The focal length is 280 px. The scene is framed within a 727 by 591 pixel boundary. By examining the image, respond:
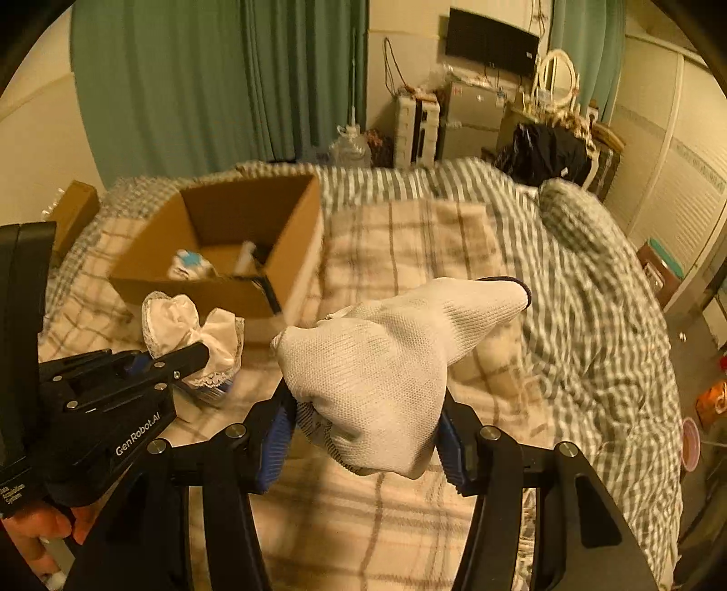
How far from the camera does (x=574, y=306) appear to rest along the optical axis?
303 millimetres

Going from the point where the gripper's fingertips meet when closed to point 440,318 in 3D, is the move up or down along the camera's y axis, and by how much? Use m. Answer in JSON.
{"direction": "up", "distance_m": 0.032}

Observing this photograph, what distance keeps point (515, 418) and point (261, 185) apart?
386mm

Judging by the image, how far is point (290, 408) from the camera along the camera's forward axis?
0.302 ft

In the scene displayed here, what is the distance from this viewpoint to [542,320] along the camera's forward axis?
0.27 m

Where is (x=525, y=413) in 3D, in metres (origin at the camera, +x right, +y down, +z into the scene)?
(0.145, 0.096, 0.206)

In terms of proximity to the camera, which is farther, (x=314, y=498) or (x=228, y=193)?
(x=228, y=193)

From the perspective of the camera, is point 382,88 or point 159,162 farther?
point 382,88

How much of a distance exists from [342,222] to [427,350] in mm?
329

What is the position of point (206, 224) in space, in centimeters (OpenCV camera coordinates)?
(-24.1, -12.3, 37.0)

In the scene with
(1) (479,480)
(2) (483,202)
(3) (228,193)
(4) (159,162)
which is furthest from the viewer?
(4) (159,162)

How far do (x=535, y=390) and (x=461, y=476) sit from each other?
20.7 cm

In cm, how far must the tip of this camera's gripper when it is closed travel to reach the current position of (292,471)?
10.1

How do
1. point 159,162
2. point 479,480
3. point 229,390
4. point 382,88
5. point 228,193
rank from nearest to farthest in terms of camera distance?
point 479,480 → point 229,390 → point 228,193 → point 159,162 → point 382,88

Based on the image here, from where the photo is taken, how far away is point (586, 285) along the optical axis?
31.6cm

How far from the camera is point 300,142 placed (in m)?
2.02

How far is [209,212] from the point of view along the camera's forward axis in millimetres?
354

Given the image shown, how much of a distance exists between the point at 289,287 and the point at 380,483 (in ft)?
0.59

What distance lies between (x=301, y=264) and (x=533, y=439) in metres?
0.28

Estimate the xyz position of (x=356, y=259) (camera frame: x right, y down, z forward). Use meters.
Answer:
(-0.008, -0.056, 0.343)

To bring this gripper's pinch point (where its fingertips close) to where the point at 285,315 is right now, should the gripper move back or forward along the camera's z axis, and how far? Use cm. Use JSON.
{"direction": "forward", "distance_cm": 11.8}

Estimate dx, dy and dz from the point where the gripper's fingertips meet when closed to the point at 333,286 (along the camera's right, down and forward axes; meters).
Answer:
(-0.035, -0.058, 0.196)

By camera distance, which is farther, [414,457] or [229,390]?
[229,390]

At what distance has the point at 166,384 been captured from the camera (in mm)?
113

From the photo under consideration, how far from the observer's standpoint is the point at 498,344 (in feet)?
0.81

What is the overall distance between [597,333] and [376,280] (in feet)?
1.00

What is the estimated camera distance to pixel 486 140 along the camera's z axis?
1.57 meters
